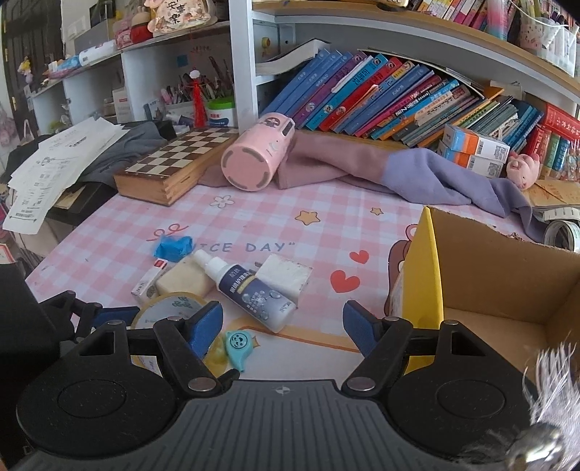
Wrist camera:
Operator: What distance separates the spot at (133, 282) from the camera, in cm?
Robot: Approximately 30.1cm
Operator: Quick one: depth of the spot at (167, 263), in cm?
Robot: Approximately 31.6cm
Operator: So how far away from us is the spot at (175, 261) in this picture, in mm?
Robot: Approximately 321mm
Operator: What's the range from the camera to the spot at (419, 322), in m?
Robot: Approximately 0.151m
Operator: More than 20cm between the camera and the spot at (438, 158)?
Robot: Yep
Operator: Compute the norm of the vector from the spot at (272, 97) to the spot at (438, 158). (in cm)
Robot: Approximately 39.0cm
